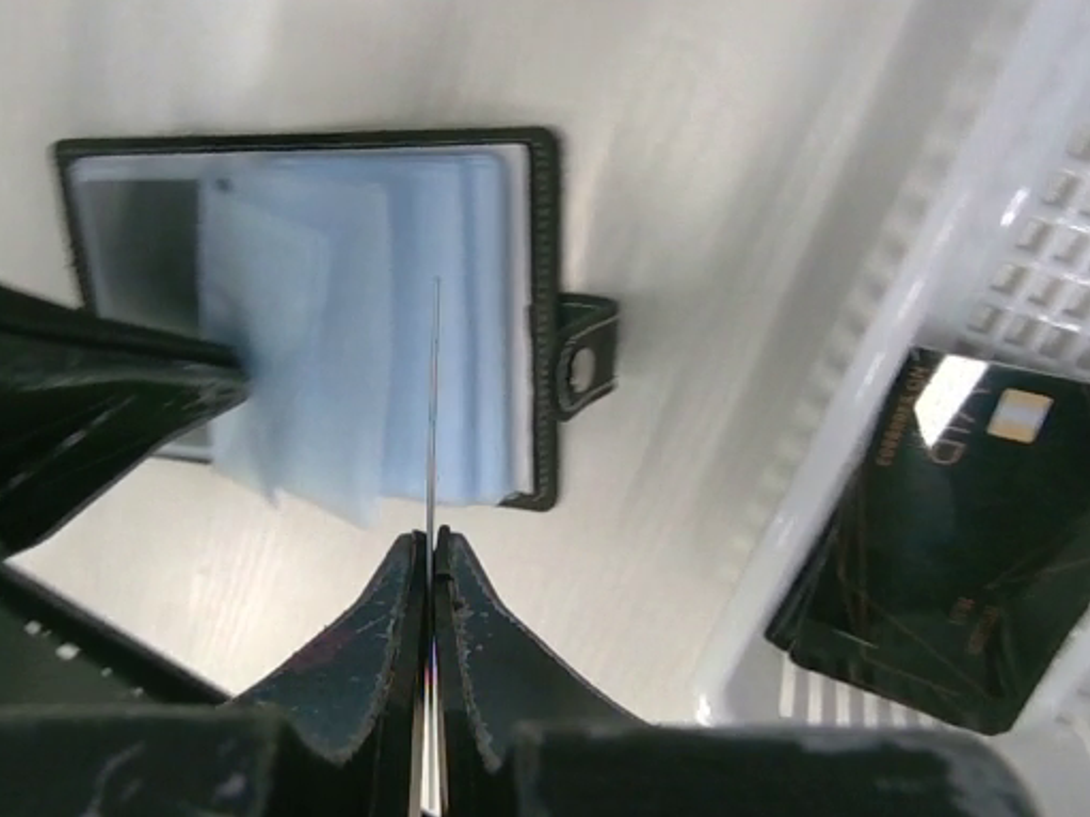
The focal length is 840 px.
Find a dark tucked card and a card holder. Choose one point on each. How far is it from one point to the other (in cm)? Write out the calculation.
Dark tucked card: at (982, 523), depth ≈ 19.0 cm
Card holder: at (470, 195), depth ≈ 20.9 cm
Gap in the image plane ≈ 14.2 cm
Depth gap = 20.9 - 19.0 = 1.9 cm
Total distance = √(gap in the image plane² + depth gap²) = √(14.2² + 1.9²) = 14.3 cm
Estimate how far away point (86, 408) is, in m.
0.22
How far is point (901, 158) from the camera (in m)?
0.18
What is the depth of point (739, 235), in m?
0.20
